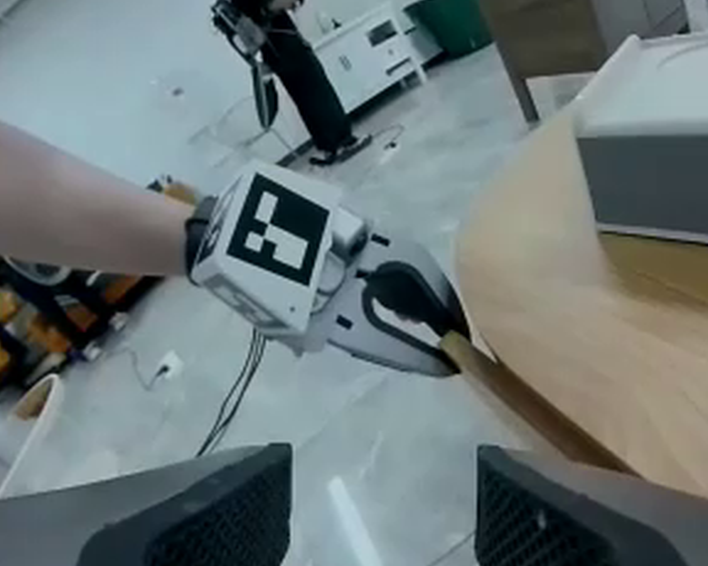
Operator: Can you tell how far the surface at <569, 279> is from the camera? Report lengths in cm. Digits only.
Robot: 20
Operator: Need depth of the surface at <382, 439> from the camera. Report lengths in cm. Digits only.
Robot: 74
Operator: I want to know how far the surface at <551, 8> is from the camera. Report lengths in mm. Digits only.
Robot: 924
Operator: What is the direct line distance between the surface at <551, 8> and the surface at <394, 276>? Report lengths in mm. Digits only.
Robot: 1242
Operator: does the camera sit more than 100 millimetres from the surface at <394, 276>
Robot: yep
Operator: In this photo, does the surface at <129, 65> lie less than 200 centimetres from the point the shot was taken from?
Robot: nope
